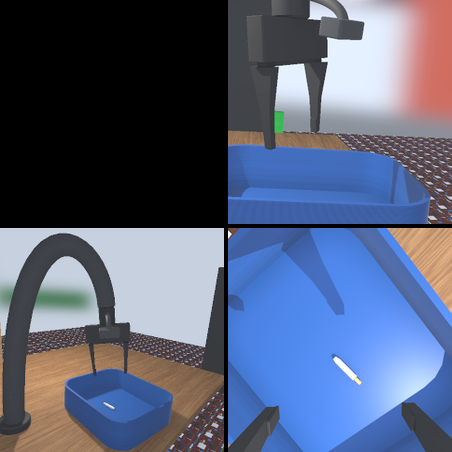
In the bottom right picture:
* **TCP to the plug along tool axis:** 115 mm.
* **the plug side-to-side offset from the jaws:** Right: 10 mm.
